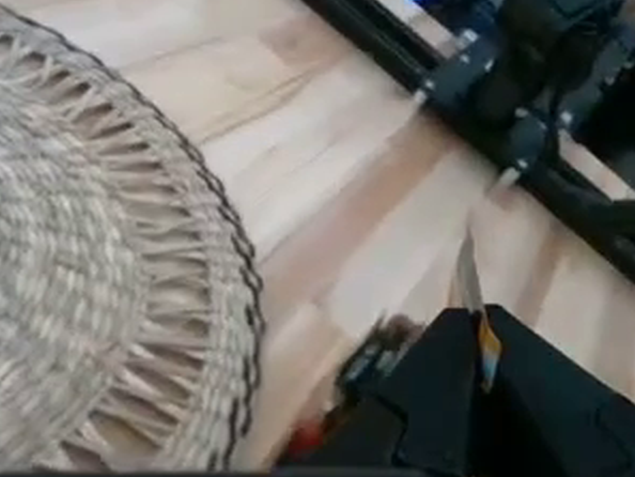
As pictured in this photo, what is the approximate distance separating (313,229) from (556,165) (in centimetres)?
30.4

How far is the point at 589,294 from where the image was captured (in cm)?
56.2

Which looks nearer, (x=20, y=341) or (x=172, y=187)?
(x=20, y=341)

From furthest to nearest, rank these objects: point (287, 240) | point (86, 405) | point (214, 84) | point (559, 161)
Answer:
point (559, 161), point (214, 84), point (287, 240), point (86, 405)

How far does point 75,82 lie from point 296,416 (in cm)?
22.6

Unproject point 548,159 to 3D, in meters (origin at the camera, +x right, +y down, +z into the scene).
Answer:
(0.216, -0.074, 0.624)

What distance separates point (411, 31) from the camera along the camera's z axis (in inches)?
26.39

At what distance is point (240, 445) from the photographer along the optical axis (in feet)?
1.035

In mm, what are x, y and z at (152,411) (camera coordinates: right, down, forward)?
(-68, 73, 305)

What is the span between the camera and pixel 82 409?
29.1 cm

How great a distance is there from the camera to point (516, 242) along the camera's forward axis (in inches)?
21.98

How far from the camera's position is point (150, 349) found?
324mm

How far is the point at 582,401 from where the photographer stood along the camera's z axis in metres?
0.070

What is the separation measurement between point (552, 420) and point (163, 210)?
1.092 feet

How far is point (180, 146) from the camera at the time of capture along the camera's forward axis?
420 millimetres

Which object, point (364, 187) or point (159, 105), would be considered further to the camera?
point (364, 187)

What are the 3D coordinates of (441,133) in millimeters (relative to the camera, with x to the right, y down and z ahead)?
(113, -94, 615)

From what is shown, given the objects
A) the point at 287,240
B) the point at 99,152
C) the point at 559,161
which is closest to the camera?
the point at 99,152

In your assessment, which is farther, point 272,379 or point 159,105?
point 159,105

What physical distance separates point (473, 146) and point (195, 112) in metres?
0.278

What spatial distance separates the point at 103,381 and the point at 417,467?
0.265 metres

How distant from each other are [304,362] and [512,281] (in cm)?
21.7

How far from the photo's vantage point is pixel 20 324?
0.302 meters
